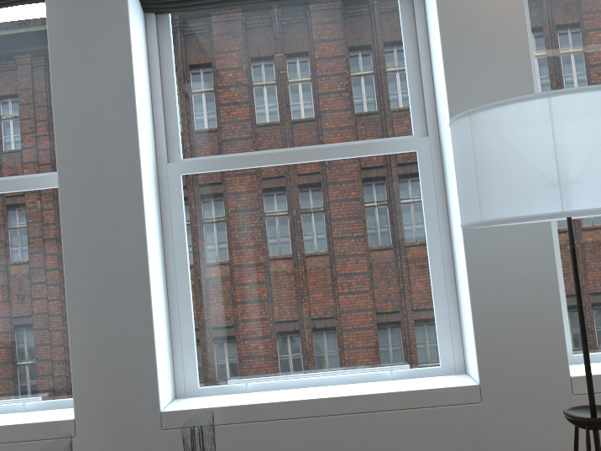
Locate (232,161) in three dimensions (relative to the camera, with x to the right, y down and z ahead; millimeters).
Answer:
(-346, -323, 3747)

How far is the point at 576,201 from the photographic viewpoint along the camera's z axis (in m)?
2.13

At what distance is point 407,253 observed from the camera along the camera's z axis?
3.71 meters

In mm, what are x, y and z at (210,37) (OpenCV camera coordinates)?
(-468, -976, 3819)

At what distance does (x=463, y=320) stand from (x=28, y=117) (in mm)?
2429

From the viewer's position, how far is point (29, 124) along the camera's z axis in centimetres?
384

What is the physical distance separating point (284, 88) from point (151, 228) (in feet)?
3.24

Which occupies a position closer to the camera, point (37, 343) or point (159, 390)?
point (159, 390)

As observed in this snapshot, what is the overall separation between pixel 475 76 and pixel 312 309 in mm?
1363

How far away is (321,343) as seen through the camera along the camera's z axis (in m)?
3.71

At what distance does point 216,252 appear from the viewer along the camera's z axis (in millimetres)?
3744

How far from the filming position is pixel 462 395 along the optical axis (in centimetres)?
334

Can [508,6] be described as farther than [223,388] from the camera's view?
No

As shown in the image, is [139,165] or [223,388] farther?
[223,388]

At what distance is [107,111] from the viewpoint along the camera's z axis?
11.3 feet

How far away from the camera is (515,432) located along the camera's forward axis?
10.9ft

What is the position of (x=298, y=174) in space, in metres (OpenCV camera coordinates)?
(-0.01, -0.26, 3.74)

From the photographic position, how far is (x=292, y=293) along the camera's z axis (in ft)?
12.2

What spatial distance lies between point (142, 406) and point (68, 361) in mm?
590

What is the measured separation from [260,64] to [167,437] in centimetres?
188

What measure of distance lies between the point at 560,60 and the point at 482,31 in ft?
1.95
